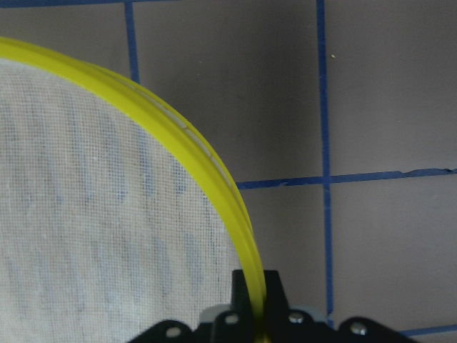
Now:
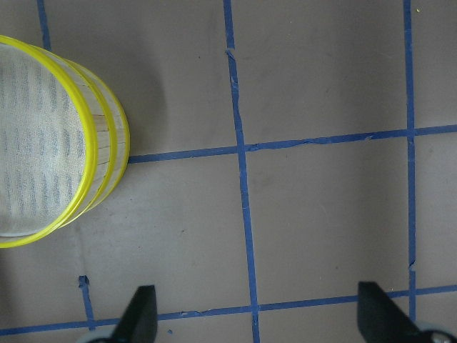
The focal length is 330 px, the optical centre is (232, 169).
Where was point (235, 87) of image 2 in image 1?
hidden
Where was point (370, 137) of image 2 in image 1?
[285, 183]
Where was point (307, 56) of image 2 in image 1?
[218, 99]
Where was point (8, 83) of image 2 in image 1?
out of view
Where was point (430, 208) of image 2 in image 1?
[346, 256]
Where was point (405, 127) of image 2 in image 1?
[320, 174]
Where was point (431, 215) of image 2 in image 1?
[348, 263]
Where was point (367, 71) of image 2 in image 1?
[281, 116]
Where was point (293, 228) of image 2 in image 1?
hidden
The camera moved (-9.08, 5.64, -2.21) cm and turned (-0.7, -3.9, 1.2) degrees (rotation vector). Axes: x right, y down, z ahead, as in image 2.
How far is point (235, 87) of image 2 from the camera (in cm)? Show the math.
In image 1: hidden, so can't triangulate
Depth ~ 44.6 cm
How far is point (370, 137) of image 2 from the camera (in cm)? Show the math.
In image 1: (285, 183)
Lens distortion: small
Without the rotation = (285, 183) rotated by (0.7, 3.9, -1.2) degrees = (309, 178)
Shift in x = 309 - 370 = -61 px
Pixels from centre = 309 - 232 = 77 px
Depth = (focal length * move right - pixels from centre * move ahead) / shift = (330 * (-9.08) - 77 * (-2.21)) / (-61) = (-2996.4 - (-170.17)) / (-61) = -2826.23 / (-61) = 46.3 cm
